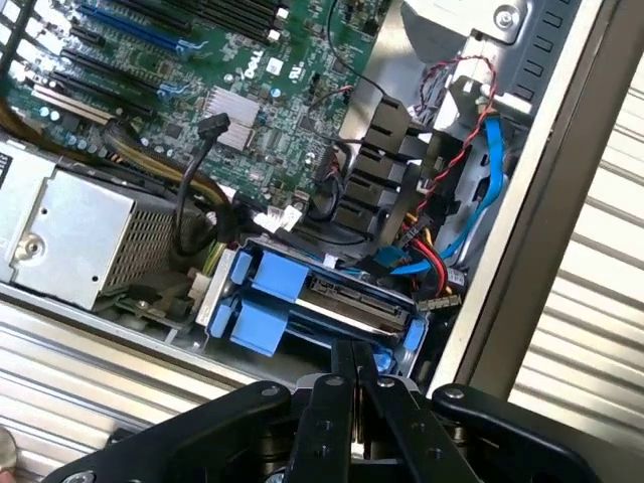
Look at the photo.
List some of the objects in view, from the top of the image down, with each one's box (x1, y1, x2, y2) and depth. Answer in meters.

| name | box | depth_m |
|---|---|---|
| green motherboard | [3, 0, 388, 207] | 0.359 |
| blue flat cable | [77, 5, 207, 56] | 0.337 |
| silver heatsink | [204, 88, 260, 151] | 0.344 |
| black power connector | [173, 113, 235, 257] | 0.288 |
| blue flat cable | [391, 117, 504, 275] | 0.237 |
| silver power supply | [0, 139, 174, 310] | 0.205 |

